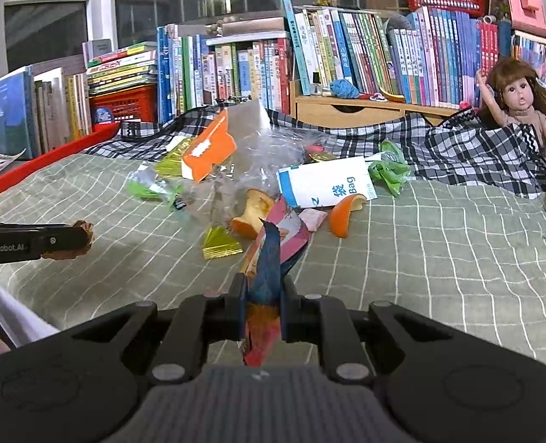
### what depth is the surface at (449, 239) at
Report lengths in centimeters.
31.1 centimeters

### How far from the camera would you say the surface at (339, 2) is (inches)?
30.4 inches

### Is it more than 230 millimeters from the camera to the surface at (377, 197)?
yep

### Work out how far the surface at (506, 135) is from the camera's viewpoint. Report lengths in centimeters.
46.7 centimeters

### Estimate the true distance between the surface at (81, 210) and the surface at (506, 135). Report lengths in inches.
29.4 inches

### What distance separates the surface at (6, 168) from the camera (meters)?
0.496 meters

